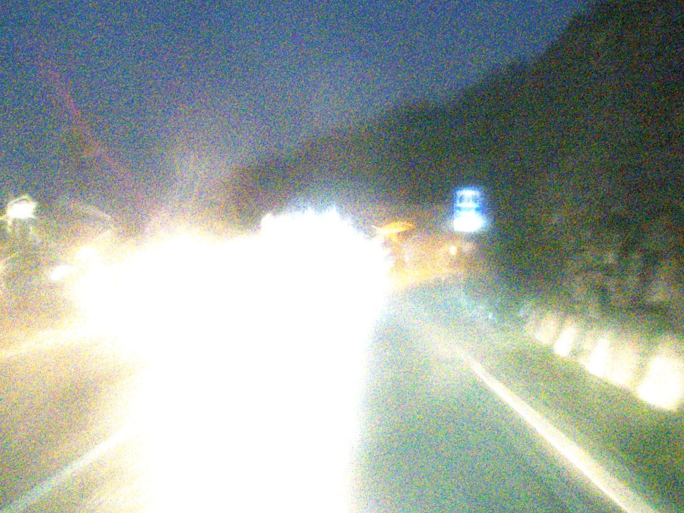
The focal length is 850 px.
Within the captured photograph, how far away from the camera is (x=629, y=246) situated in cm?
1177

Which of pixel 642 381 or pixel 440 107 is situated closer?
pixel 642 381

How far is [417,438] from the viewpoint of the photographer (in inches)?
304

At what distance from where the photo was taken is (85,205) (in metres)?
21.7

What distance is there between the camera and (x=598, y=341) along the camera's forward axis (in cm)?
1157

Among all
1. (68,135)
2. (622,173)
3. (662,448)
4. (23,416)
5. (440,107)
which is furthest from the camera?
(440,107)

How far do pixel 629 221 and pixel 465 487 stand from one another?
7.39 m

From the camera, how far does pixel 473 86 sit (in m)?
25.2

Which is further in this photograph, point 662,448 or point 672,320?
point 672,320

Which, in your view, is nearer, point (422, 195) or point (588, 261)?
point (588, 261)

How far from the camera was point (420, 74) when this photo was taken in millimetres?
25400

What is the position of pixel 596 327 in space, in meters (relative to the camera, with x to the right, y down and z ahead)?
(3.58, 0.95, 11.92)

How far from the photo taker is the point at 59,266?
20.2 meters

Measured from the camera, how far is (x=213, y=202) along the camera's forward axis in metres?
72.1

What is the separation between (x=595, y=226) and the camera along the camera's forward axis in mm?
14017

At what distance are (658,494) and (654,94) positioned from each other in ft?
33.3

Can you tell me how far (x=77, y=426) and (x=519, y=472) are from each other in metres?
4.15

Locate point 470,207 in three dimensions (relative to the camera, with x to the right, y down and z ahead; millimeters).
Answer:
(3878, -1397, 25574)

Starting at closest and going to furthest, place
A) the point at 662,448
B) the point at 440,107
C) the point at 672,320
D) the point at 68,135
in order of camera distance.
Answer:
the point at 662,448 < the point at 672,320 < the point at 68,135 < the point at 440,107

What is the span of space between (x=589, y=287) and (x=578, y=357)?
1322 millimetres

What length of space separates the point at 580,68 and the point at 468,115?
4106mm

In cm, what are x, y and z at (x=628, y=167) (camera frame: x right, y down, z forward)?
(440, -130, 1302)

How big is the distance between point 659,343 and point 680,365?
0.95m
